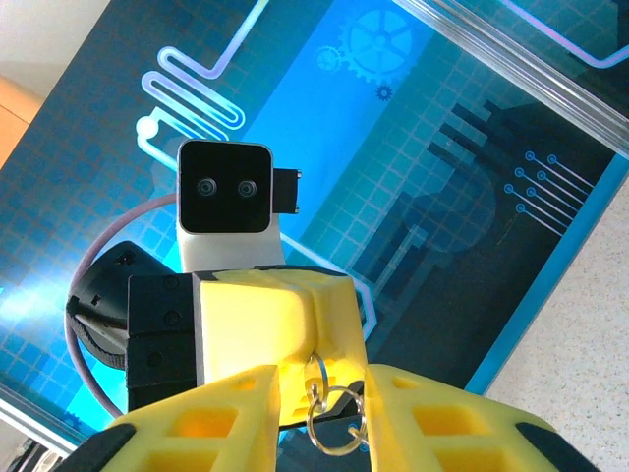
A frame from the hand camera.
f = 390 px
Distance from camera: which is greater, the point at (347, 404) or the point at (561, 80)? the point at (561, 80)
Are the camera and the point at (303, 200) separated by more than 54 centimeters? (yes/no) yes
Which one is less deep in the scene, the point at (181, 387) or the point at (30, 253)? the point at (181, 387)
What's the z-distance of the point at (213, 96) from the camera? 71.4 centimeters
